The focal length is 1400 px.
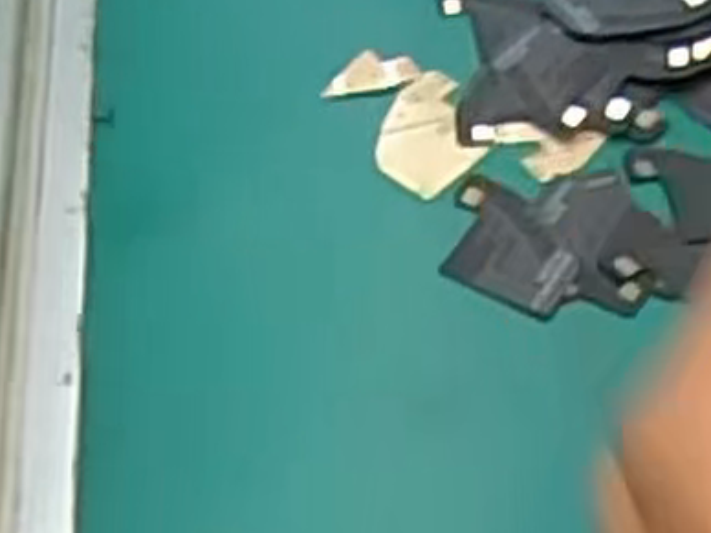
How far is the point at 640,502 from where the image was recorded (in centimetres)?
18.6

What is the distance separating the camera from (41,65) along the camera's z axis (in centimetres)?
39.7

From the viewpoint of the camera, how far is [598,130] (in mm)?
369

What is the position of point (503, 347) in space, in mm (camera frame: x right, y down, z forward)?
(34, 19, 330)

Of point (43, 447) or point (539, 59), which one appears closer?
point (43, 447)

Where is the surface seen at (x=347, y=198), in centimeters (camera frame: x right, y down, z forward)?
(-0.2, -1.7, 36.1)

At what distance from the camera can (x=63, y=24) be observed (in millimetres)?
407

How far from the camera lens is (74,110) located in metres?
0.381

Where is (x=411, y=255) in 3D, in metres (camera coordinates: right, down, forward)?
(0.014, -0.003, 0.348)

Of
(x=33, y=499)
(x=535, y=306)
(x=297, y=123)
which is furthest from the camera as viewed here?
(x=297, y=123)

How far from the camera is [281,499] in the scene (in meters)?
0.311

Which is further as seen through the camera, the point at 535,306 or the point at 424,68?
the point at 424,68

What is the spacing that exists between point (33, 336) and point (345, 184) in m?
0.090

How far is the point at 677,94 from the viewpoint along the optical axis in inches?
14.82

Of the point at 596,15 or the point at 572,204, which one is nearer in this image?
the point at 572,204

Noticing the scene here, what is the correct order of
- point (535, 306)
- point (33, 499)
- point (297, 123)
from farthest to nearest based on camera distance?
point (297, 123)
point (535, 306)
point (33, 499)

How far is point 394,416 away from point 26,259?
0.339 ft

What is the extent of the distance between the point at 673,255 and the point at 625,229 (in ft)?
0.048

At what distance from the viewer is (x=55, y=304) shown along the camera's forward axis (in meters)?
0.339

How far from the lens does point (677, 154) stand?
0.364 meters

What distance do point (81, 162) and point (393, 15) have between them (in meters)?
0.101

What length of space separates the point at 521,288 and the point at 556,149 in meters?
0.047

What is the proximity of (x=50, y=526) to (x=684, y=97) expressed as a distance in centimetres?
19.8
